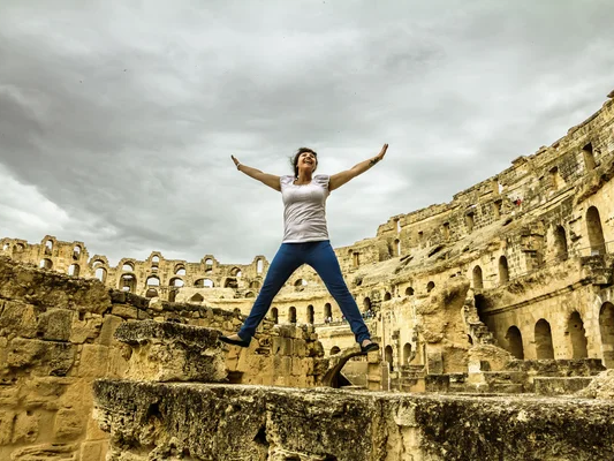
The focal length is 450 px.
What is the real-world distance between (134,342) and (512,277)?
73.1ft

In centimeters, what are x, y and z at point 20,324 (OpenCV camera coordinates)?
(-273, 89, 424)

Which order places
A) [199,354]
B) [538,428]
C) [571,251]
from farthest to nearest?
[571,251]
[199,354]
[538,428]

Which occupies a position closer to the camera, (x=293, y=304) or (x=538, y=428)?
(x=538, y=428)

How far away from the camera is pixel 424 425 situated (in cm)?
175

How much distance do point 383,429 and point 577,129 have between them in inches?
1335

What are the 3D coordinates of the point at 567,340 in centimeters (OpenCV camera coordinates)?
(884, 374, 1542)

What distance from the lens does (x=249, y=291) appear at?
43.9 meters

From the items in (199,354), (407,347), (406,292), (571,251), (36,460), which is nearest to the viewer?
(199,354)

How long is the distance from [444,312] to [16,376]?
41.8ft

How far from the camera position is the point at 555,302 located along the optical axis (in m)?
15.9

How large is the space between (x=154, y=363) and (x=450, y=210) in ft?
135

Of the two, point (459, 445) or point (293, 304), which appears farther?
point (293, 304)

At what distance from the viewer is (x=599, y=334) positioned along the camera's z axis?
13.4m

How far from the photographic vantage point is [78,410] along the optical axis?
4491 millimetres

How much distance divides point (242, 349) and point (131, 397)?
4143mm

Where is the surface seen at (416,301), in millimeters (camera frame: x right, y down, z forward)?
(5421, 3516, 22391)

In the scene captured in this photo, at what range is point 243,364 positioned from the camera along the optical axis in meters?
6.97

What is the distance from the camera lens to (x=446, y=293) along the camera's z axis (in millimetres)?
14816

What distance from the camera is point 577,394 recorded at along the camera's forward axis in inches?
128

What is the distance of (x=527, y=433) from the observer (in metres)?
1.51

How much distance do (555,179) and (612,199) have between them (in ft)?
45.5

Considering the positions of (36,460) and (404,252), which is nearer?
(36,460)
